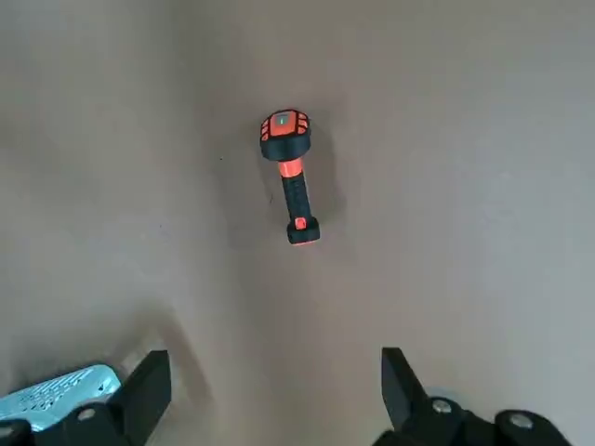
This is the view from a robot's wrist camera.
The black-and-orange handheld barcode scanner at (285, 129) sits 376 millimetres from the gripper's fingertips.
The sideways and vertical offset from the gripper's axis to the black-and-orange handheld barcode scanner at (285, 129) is 10 millimetres to the left and 143 millimetres up.
